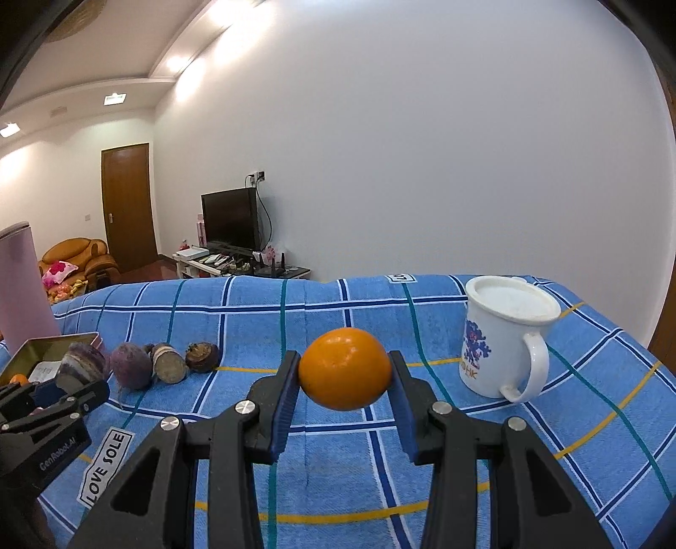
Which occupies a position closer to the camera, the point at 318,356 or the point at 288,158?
the point at 318,356

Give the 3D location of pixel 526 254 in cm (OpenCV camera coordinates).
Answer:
(79.5, -15.8, 90.3)

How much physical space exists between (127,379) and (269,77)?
2.03 meters

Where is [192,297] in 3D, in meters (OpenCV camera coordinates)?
(-0.204, 0.009, 0.314)

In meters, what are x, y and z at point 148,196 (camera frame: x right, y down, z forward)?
(-3.210, -1.580, 3.221)

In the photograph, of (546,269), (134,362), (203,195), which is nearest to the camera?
(134,362)

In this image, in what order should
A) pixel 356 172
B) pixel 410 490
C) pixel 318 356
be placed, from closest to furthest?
pixel 318 356 → pixel 410 490 → pixel 356 172

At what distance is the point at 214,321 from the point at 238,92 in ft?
7.32

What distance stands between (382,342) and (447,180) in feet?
3.30

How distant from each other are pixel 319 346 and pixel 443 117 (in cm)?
123.4

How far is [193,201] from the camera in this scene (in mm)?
2403

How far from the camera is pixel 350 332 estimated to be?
0.11 m

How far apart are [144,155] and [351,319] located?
15.680 feet

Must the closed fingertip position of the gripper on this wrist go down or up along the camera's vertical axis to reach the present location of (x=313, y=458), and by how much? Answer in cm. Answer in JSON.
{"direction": "down", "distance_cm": 8.9}

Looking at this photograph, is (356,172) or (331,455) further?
(356,172)

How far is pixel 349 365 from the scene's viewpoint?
0.10 m

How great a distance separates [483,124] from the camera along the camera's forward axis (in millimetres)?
821

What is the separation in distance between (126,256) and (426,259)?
14.322 feet

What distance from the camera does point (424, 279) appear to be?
0.34 meters

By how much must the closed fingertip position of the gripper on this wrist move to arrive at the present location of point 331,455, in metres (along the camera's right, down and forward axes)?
(-0.009, 0.087, 0.038)

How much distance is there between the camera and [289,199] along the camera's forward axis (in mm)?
1590

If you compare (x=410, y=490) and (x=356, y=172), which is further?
(x=356, y=172)

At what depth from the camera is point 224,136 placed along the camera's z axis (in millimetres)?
1811

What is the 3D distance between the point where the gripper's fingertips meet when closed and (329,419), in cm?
10.5

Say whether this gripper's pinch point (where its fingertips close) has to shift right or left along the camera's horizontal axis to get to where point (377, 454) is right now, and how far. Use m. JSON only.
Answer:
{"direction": "right", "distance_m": 0.026}

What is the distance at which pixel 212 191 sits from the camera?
83.28 inches

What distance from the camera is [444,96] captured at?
0.87m
